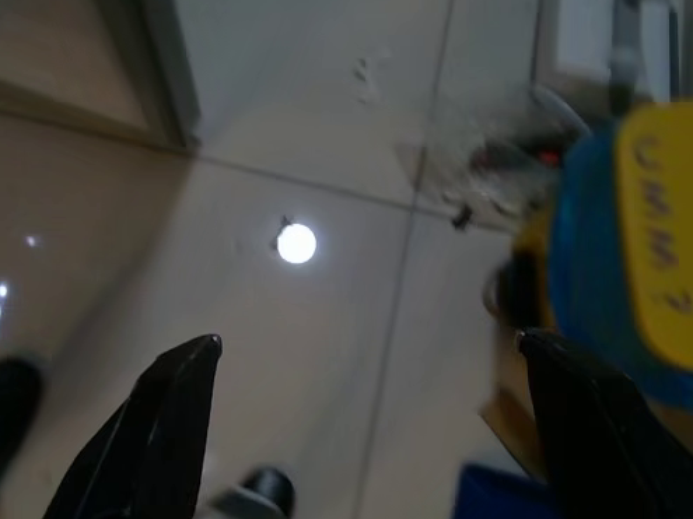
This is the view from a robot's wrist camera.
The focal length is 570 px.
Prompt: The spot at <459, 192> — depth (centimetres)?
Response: ~75.5 cm

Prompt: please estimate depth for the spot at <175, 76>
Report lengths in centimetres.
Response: ~56.5 cm

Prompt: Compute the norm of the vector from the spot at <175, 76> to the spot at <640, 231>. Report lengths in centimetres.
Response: ~44.8 cm

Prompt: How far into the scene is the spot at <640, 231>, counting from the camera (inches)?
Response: ~17.9 in

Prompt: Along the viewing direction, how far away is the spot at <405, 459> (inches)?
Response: ~26.1 in

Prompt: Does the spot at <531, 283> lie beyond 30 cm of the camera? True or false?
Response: true

